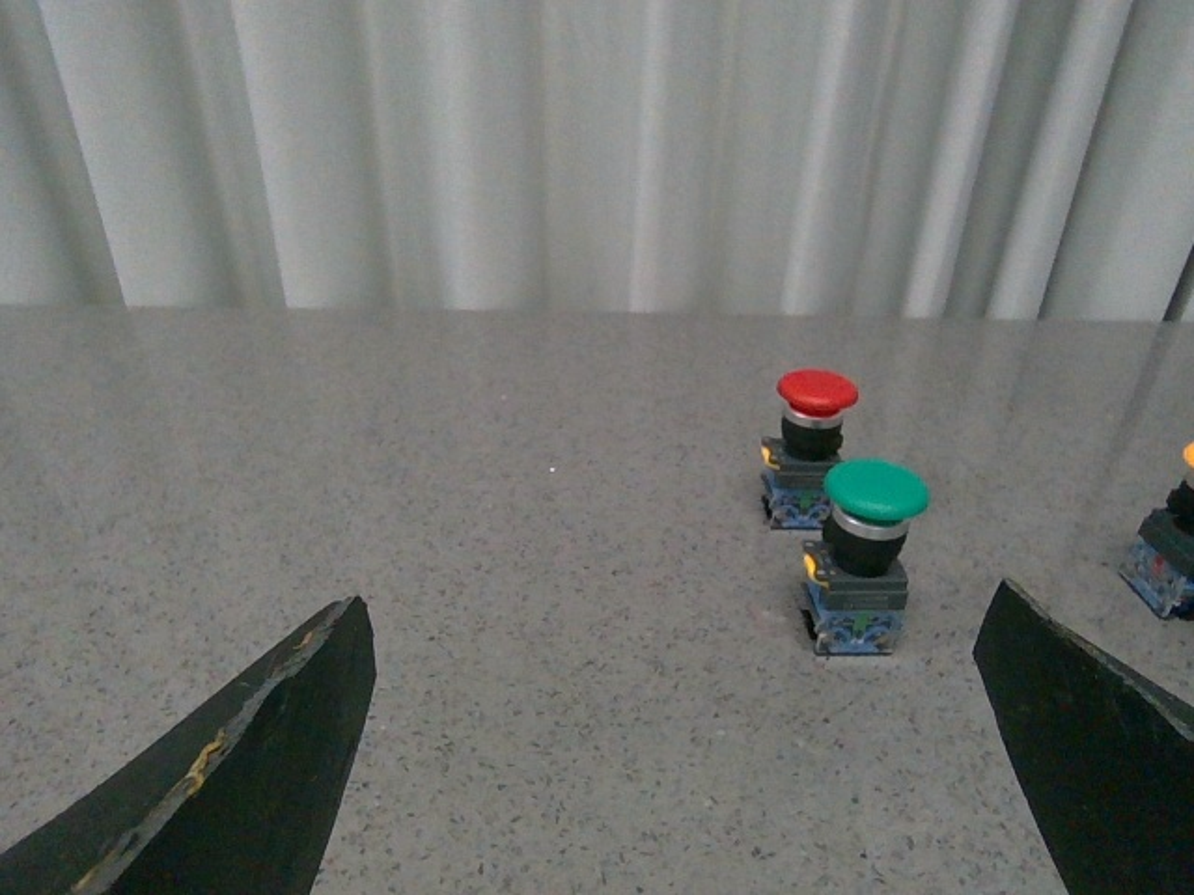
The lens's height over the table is 220 millimetres.
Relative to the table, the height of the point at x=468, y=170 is 120 millimetres.
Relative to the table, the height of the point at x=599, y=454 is 0 millimetres.
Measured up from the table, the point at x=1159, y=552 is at 25 millimetres.
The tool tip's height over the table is 152 millimetres.
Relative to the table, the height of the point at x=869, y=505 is 72 millimetres.
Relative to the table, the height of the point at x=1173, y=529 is 38 millimetres.
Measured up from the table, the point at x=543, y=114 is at 161 millimetres.
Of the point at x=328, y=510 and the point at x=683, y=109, the point at x=683, y=109 is higher.
